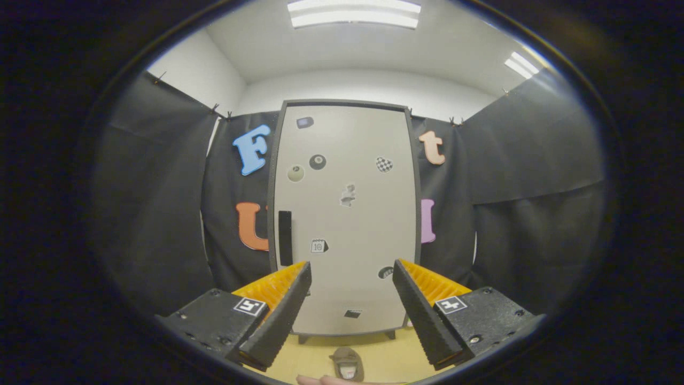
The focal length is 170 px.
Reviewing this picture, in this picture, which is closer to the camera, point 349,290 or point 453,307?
point 453,307

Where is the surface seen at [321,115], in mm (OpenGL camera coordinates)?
(-72, 268, -431)

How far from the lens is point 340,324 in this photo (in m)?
0.389

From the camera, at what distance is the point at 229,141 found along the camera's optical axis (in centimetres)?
105.0

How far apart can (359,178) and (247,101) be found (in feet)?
5.639

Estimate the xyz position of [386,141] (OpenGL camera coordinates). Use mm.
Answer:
(104, 177, -440)

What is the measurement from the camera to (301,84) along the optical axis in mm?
1306

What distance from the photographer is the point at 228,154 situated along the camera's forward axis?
104.1 cm

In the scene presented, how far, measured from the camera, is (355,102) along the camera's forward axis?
441 millimetres

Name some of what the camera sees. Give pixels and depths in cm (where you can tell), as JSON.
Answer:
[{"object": "black vertical handle", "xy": [286, 238], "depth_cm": 37.6}, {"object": "shoe cabinet", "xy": [344, 213], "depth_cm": 41.1}, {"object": "grey-brown shoe", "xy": [348, 364]}, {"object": "yellow floor", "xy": [385, 353]}]

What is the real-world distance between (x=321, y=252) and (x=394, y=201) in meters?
0.227

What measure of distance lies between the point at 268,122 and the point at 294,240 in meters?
1.133

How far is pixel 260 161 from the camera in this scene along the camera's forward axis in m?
1.046

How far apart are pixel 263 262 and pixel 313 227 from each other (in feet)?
2.689

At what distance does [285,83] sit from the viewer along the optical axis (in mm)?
1314

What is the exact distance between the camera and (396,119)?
1.479ft

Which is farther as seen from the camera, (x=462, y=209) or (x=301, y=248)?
(x=462, y=209)

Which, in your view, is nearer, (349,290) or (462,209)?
(349,290)
